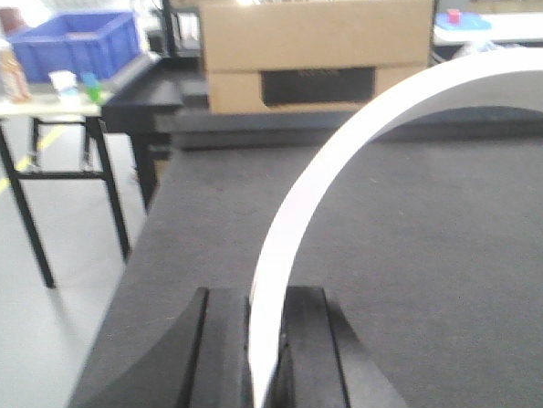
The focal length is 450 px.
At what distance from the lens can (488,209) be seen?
752 millimetres

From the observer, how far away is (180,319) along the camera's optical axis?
9.8cm

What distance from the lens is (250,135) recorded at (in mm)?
973

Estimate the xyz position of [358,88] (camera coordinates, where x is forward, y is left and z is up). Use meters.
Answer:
(0.954, -0.185, 0.245)

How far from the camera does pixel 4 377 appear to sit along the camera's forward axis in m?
1.397

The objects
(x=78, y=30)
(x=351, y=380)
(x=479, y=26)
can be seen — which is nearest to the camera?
(x=351, y=380)

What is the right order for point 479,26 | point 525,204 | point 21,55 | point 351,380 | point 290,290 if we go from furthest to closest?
point 479,26 > point 21,55 > point 525,204 > point 290,290 > point 351,380

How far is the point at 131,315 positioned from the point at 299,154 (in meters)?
0.516

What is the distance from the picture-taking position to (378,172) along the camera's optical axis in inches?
34.41

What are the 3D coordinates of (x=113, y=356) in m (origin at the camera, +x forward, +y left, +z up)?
(0.515, 0.181, -0.175)

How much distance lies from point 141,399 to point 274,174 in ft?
2.663

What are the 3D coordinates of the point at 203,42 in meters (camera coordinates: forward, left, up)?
(0.895, 0.137, 0.328)

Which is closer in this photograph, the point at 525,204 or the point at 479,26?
the point at 525,204

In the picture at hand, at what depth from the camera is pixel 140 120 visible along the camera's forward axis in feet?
4.511

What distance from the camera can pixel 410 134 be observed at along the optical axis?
3.222 feet

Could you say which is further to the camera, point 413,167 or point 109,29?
point 109,29

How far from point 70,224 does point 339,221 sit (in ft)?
5.861

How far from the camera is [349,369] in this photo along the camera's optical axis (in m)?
0.082

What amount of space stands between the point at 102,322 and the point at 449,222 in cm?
53.2

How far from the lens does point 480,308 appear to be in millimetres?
559

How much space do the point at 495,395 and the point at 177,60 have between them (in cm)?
175.1

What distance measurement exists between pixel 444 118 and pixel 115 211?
1.136 metres
